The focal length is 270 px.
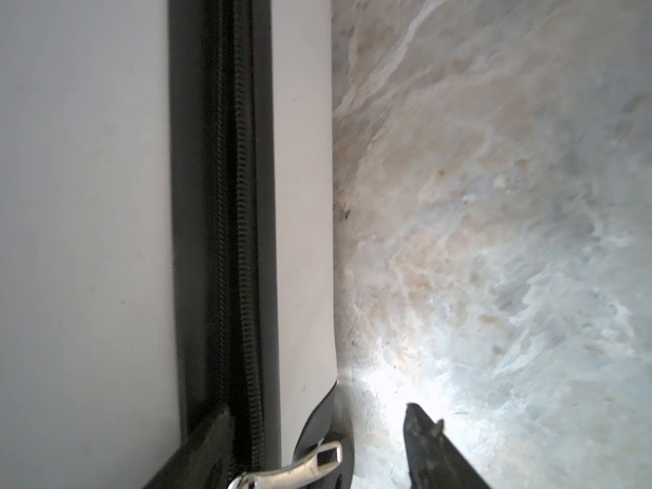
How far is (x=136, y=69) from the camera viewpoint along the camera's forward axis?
6.7 cm

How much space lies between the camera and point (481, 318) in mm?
165

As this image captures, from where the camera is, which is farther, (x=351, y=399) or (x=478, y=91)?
(x=351, y=399)

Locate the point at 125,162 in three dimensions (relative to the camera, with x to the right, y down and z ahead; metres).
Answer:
(-0.048, -0.018, 0.064)

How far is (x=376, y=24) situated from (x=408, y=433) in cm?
20.7

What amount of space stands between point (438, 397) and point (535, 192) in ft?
0.415

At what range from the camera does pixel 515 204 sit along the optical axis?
0.508ft

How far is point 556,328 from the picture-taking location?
149 mm

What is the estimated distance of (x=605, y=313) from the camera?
0.462ft

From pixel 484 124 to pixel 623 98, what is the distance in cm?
5.2

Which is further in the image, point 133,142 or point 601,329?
point 601,329

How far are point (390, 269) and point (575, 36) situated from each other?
0.448ft

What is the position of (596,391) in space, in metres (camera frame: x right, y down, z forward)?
(0.138, 0.070, 0.143)

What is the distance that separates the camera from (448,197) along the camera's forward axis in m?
0.169

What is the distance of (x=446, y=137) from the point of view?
16.8 cm

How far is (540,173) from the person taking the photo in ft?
0.490

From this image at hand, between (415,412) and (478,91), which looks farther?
(478,91)
